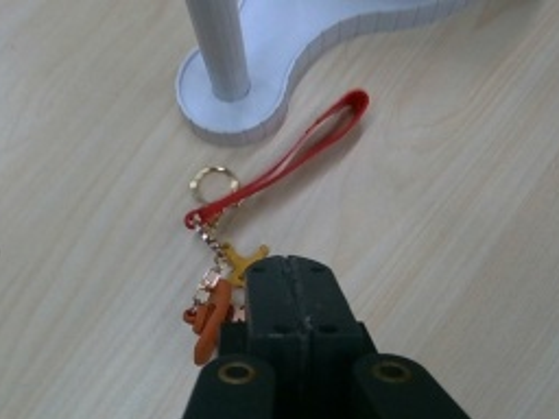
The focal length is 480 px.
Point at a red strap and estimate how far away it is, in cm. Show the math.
Location: (350, 105)
Edges: (201, 223), (368, 97)
Span in pixels = sqrt((368 - 201)^2 + (223 - 97)^2) = 209 px
Actual span ≈ 10.6 cm
Distance from the camera = focal length * actual span / span in pixels = 480 * 10.6 / 209 = 24.3 cm
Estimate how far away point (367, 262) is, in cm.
23.0
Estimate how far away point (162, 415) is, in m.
0.23
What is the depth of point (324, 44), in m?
0.25
